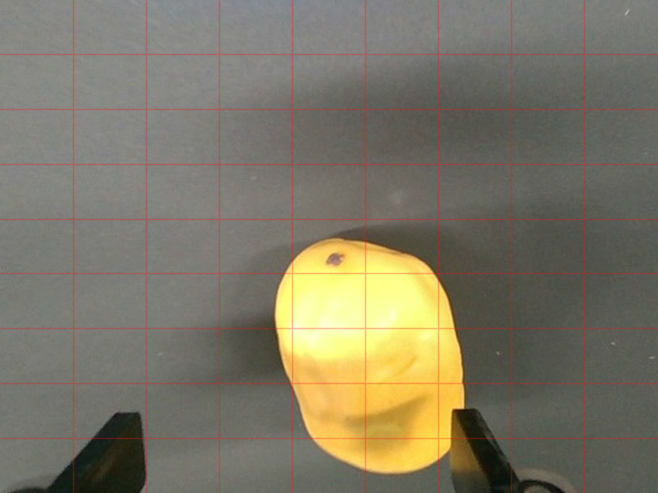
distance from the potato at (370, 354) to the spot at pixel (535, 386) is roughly 99 mm
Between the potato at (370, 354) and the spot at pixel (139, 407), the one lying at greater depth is the spot at pixel (139, 407).
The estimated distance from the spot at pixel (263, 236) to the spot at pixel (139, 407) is 100 mm.
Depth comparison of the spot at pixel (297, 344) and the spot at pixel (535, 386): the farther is the spot at pixel (535, 386).
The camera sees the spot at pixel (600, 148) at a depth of 182 mm.
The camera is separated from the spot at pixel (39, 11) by 160 mm.
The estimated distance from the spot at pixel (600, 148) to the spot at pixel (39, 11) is 186 mm.
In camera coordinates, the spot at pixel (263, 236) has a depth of 195 mm.
